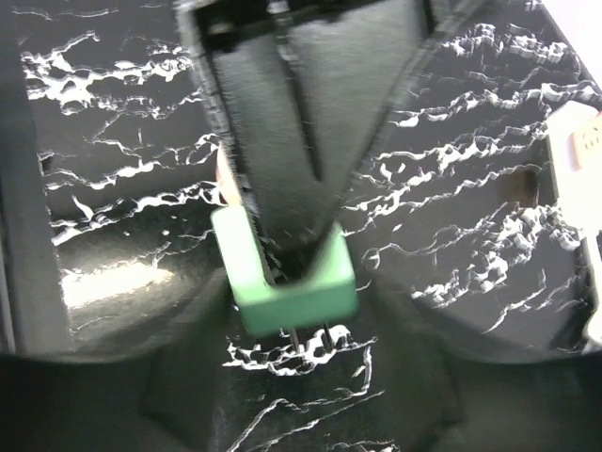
### Quick sanity check: is the small teal block closer than 0.57 inches to the end effector tips?
No.

